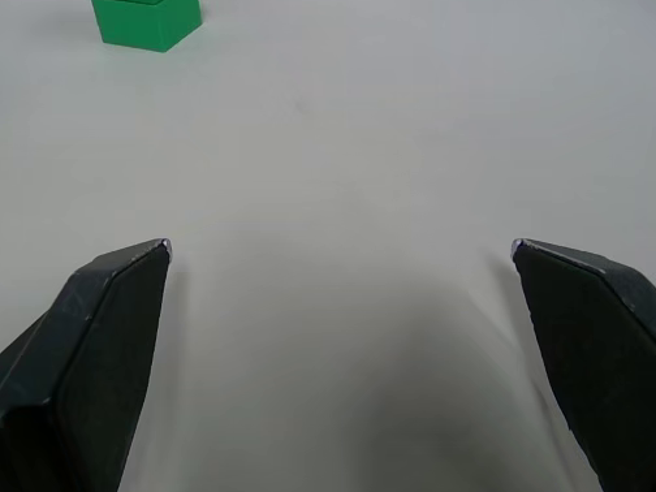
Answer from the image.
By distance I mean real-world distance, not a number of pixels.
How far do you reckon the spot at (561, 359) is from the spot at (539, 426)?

roughly 0.015 m

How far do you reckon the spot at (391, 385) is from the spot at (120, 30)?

roughly 0.184 m

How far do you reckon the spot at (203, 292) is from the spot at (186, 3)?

roughly 0.150 m

